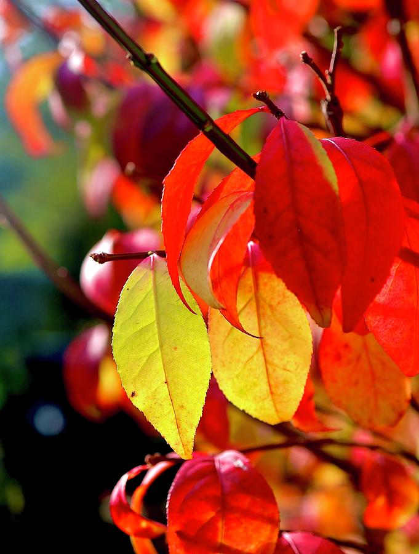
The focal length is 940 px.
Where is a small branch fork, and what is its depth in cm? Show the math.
Pixel: (328, 86)
Opposite edges: (335, 29), (335, 135)
Apparent size = 135 - 29 = 106 px
Actual size ≈ 2.7 cm
Distance = focal length * actual size / apparent size = 940 * 2.7 / 106 = 23.9 cm
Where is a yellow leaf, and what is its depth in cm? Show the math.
Pixel: (162, 353)
Opposite edges: (143, 262), (184, 456)
Apparent size = sqrt((184 - 143)^2 + (456 - 262)^2) = 198 px
Actual size ≈ 4.4 cm
Distance = focal length * actual size / apparent size = 940 * 4.4 / 198 = 20.9 cm
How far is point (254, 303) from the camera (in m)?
0.223
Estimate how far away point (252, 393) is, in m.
0.228
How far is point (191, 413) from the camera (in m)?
0.208
